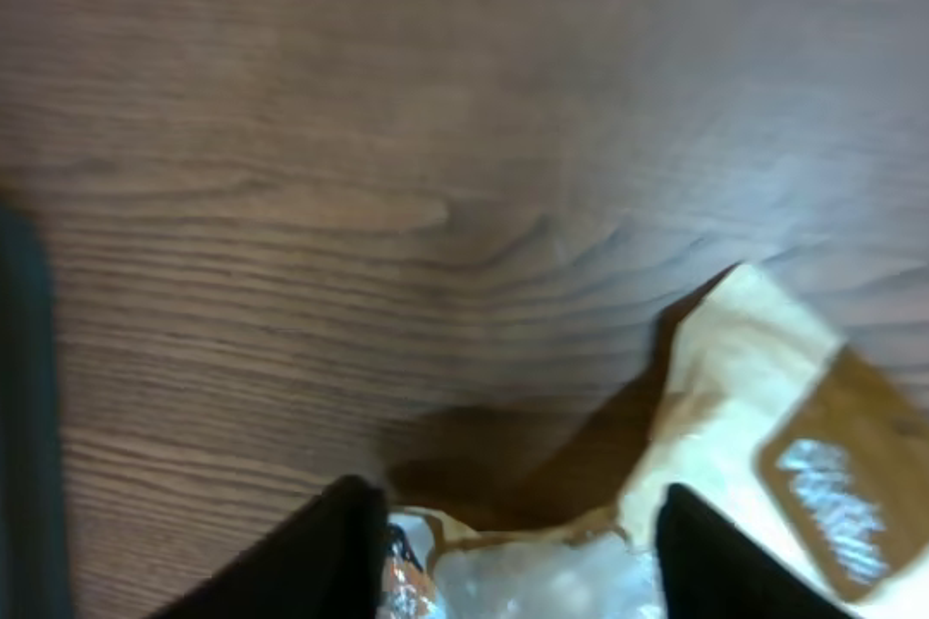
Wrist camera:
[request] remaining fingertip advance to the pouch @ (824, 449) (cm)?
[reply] 6.6cm
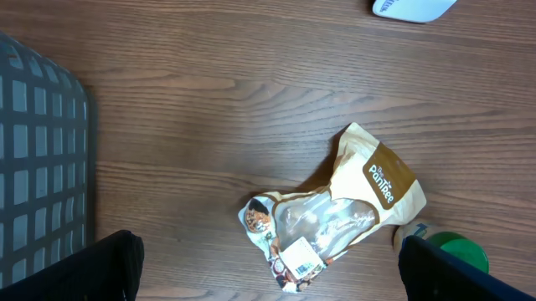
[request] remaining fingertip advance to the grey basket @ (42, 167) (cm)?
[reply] 13.2cm
